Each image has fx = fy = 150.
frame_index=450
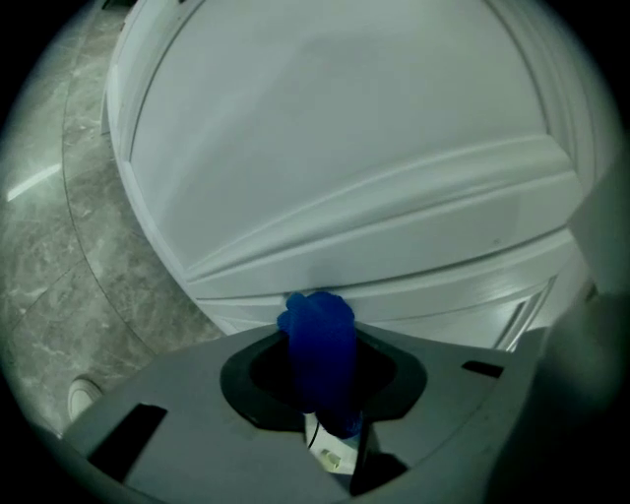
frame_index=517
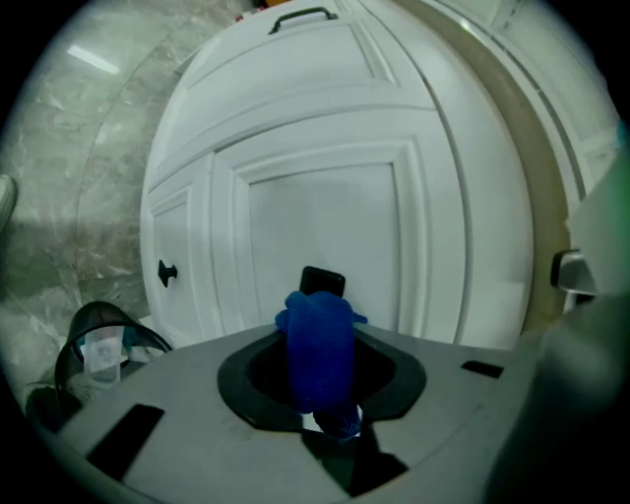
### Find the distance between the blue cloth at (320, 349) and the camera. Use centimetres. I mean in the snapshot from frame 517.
7.1

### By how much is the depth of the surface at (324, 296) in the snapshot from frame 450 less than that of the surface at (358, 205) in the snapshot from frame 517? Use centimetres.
2.0

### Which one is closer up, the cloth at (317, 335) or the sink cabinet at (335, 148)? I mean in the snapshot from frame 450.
sink cabinet

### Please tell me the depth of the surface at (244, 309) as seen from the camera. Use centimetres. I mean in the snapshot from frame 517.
13.1

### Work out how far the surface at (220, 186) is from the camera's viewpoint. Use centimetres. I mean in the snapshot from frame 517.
12.7

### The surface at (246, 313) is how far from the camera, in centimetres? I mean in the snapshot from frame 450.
14.0

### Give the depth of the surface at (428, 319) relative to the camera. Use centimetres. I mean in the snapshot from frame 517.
9.0

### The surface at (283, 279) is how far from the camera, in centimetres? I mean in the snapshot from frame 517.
12.3

